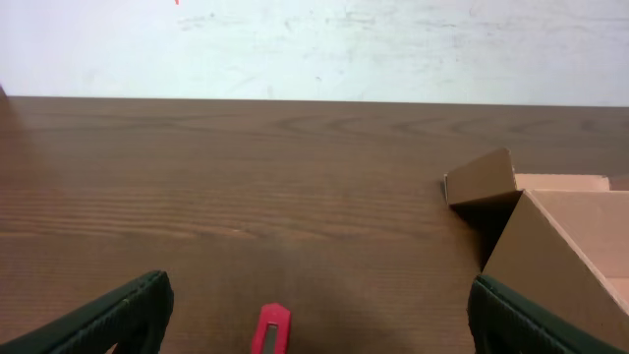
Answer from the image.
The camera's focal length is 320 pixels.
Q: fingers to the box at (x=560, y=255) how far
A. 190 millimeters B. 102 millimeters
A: A
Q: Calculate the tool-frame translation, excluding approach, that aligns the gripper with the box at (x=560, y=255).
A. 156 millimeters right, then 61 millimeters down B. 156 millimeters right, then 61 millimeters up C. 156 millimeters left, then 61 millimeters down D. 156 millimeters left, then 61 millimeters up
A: A
